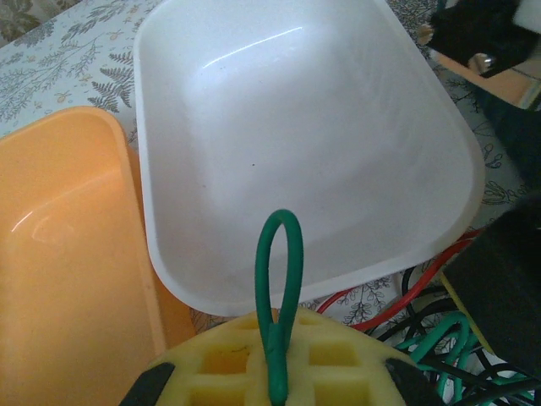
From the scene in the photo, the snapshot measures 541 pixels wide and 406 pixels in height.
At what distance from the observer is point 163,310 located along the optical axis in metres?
0.153

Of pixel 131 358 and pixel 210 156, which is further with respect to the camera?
pixel 210 156

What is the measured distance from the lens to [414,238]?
196 mm

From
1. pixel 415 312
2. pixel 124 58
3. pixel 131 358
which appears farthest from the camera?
pixel 124 58

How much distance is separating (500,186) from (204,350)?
20.4cm

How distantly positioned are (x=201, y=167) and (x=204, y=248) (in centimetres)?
7.0

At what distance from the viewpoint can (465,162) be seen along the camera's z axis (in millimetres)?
146

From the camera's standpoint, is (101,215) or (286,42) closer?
(101,215)

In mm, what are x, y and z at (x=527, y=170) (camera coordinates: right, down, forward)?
(148, -19, 190)

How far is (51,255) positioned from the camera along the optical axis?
251 millimetres

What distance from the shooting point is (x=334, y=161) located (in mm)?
229

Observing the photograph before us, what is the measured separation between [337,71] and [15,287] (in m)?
0.298

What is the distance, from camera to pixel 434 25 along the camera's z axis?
0.100 meters

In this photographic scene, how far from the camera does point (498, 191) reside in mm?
198

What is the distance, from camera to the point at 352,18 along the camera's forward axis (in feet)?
0.764

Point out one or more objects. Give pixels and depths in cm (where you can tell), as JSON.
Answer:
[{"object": "red cable", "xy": [423, 283]}, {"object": "green cable", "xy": [283, 271]}, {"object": "white bowl", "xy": [296, 127], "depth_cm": 24.8}]

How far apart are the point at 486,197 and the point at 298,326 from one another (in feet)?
0.574

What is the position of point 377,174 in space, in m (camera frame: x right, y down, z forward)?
(0.069, -0.019, 0.217)
